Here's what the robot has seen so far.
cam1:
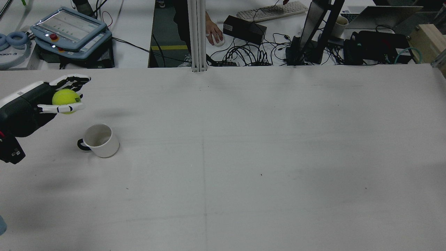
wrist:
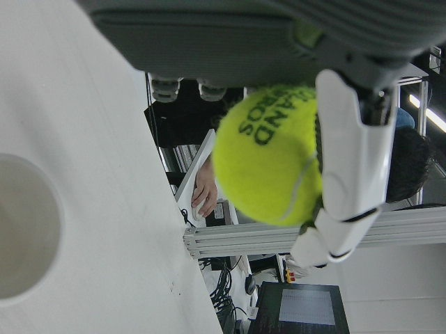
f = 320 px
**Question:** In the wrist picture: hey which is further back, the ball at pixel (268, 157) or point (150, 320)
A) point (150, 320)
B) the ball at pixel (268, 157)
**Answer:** A

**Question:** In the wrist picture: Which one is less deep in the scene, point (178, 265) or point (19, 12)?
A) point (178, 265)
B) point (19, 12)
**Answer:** B

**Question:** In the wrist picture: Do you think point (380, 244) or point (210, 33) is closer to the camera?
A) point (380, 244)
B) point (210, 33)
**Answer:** B

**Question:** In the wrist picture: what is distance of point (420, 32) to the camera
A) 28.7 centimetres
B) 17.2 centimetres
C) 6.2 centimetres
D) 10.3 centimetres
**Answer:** C

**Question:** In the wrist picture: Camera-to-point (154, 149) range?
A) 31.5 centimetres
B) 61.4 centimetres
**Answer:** B

